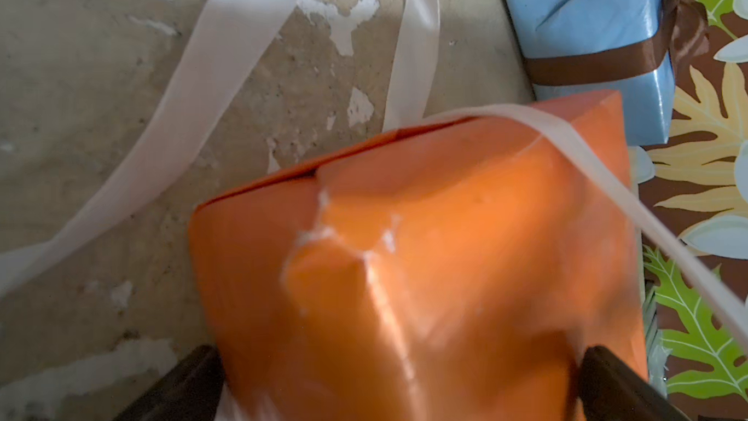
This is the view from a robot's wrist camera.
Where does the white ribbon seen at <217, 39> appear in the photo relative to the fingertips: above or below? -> Above.
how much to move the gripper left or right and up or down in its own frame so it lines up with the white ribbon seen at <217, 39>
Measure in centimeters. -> 5.6 cm left, 6.9 cm up.
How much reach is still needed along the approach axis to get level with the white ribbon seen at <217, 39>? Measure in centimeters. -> 5.0 cm.
